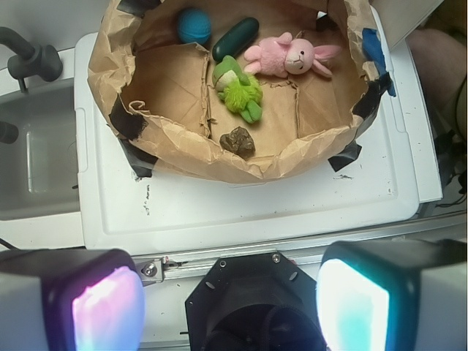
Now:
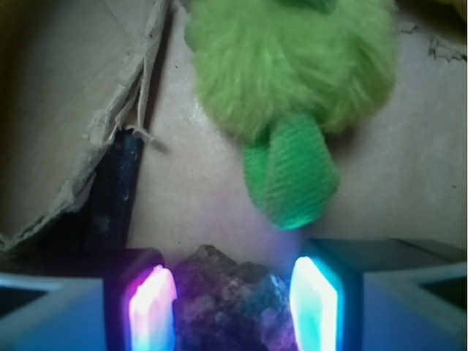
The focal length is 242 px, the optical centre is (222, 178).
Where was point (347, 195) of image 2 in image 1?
[261, 122]
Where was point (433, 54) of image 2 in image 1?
[271, 87]
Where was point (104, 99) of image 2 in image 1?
[194, 116]
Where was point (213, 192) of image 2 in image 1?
[232, 131]
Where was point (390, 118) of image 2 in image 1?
[265, 104]
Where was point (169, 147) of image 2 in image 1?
[217, 124]
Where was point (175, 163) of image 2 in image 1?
[220, 127]
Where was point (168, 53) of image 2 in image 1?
[209, 101]
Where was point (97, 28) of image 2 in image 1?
[184, 97]
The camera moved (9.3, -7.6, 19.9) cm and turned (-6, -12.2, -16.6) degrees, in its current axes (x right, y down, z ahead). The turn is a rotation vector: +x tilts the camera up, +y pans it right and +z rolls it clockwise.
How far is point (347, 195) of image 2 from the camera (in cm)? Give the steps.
Match in image 1: (261, 122)
Lens distortion: small
With the camera's turn undone = (261, 122) rotated by (6, 12.2, 16.6) degrees = (338, 113)
Disparity in y = 113 - 195 = -82 px
Pixels from centre = 113 - 178 = -65 px
Depth = (focal length * move down - pixels from centre * move ahead) / disparity = (242 * (-7.6) - (-65) * 19.9) / (-82) = (-1839.2 - (-1293.5)) / (-82) = -545.7 / (-82) = 6.7 cm
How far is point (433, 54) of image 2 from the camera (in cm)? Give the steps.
Match in image 1: (271, 87)
Lens distortion: too large to triangulate
Depth by eye ~ 5.8 cm
